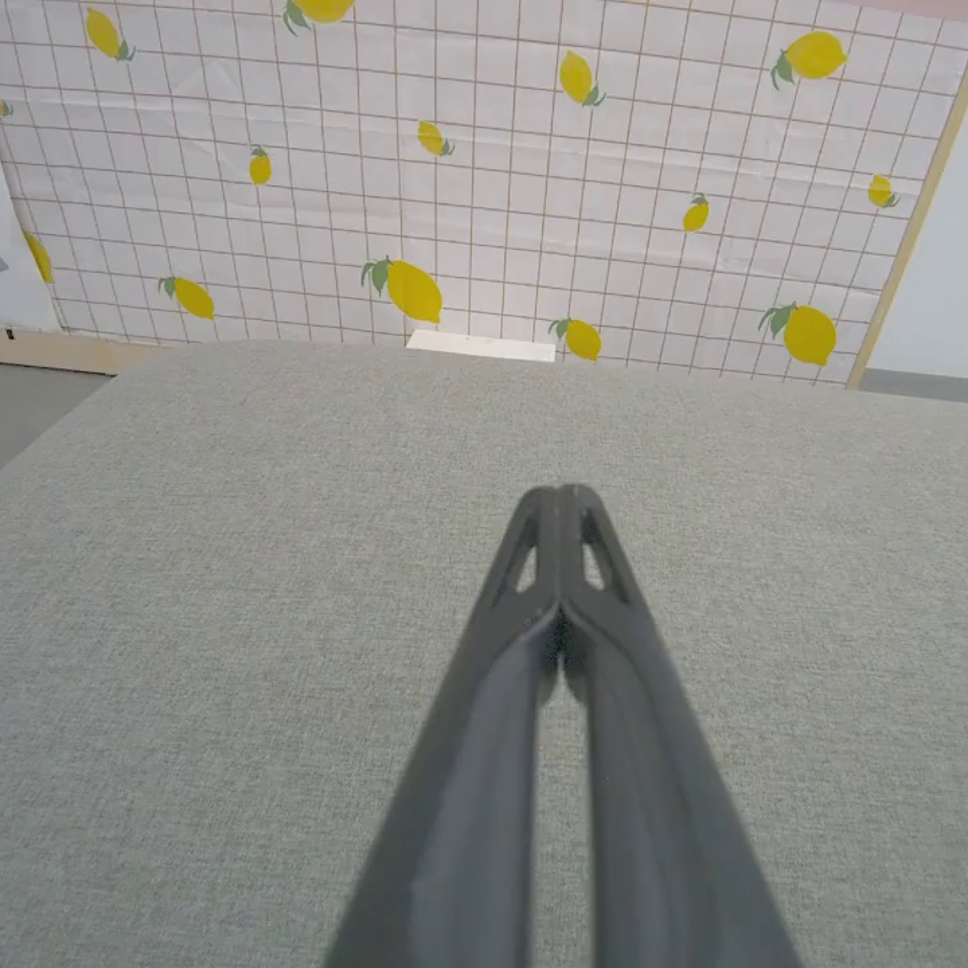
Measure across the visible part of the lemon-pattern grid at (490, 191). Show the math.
True span: about 127.5 cm
Opposite edges: (11, 191), (920, 191)
Span in pixels = 920 - 11 = 909 px
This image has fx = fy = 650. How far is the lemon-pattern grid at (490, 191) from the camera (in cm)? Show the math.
Depth = focal length * true span / span in pixels = 650 * 127.5 / 909 = 91.2 cm
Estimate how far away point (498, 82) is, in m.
0.815
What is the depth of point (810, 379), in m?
1.025
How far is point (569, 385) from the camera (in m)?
0.455
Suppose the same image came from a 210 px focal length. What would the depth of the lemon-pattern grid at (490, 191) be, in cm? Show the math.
Depth = focal length * true span / span in pixels = 210 * 127.5 / 909 = 29.5 cm
